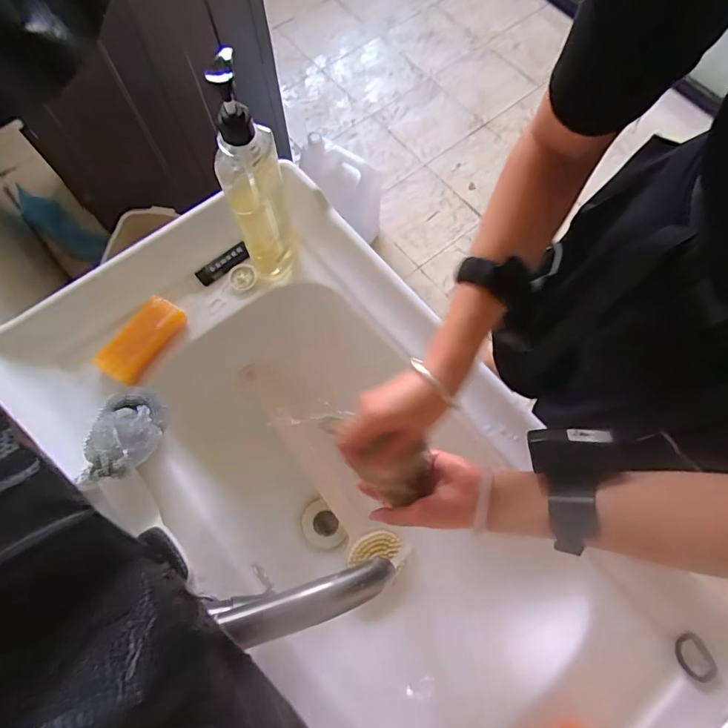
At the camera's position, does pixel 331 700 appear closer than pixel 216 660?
No

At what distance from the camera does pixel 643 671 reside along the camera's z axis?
0.455 m

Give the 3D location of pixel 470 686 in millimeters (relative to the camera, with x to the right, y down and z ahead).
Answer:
(111, 337, 478)

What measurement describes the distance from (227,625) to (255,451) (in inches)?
15.31

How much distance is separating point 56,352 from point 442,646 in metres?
0.567

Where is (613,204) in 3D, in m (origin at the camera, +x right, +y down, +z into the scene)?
(0.272, -0.175, 0.501)

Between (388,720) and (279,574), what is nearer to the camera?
(388,720)

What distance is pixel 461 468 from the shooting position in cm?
44.6

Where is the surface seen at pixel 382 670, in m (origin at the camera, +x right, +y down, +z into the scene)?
(0.020, 0.329, 0.493)

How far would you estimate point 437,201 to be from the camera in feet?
4.942

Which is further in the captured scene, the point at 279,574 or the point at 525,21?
the point at 525,21

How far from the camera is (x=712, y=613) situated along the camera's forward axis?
0.461m

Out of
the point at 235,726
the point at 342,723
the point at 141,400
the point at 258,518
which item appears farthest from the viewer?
the point at 258,518

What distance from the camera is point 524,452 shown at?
1.693 feet

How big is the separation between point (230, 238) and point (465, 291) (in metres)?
0.364

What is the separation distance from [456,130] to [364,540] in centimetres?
150.9

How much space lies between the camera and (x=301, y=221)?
597 millimetres

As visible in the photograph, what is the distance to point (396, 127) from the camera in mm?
1599

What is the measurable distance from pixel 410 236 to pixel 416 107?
23.14 inches

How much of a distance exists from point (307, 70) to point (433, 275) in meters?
1.004

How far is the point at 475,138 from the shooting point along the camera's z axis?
1.607m

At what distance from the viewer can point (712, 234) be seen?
340 millimetres

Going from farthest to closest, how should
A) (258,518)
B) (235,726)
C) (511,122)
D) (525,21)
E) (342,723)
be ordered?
1. (525,21)
2. (511,122)
3. (258,518)
4. (342,723)
5. (235,726)
